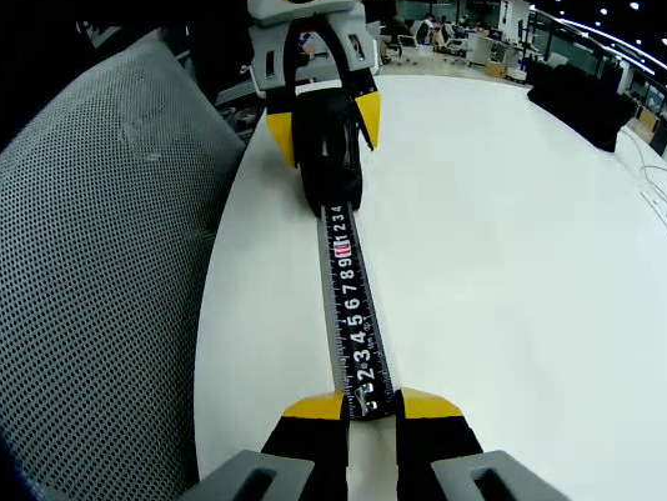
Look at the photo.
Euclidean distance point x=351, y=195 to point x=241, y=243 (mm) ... 93
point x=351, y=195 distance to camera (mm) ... 191
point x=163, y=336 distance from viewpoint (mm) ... 153
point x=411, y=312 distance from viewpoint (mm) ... 147
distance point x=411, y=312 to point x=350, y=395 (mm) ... 61
